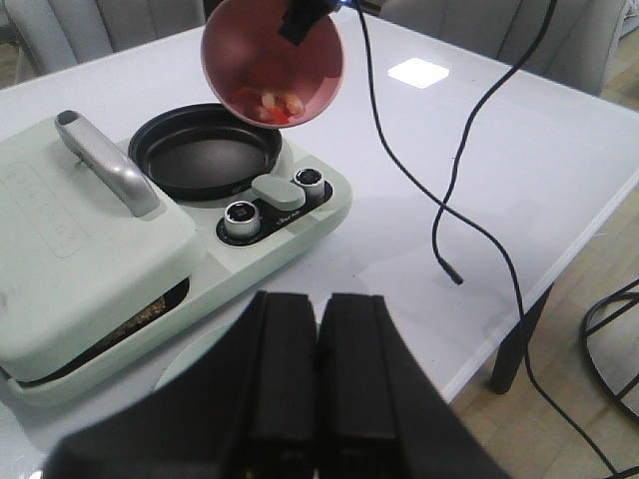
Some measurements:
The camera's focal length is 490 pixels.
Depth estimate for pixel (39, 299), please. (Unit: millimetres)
roughly 348 millimeters
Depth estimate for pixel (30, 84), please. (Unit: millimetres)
roughly 803 millimeters
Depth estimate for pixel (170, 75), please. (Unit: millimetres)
roughly 836 millimeters
